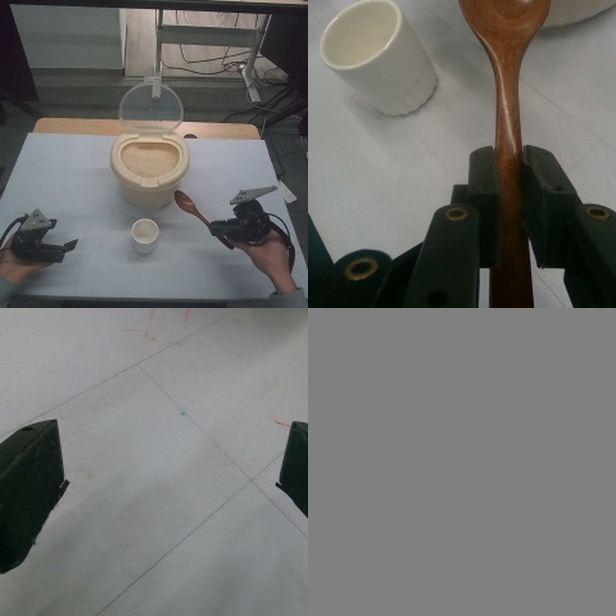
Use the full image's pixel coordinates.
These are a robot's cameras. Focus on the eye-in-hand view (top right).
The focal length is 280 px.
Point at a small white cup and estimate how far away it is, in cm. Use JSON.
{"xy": [379, 54], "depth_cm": 17.6}
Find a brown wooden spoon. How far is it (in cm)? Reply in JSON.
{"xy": [508, 90], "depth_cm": 11.2}
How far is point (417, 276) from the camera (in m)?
0.051
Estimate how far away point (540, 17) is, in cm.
12.6
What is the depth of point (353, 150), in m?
0.239
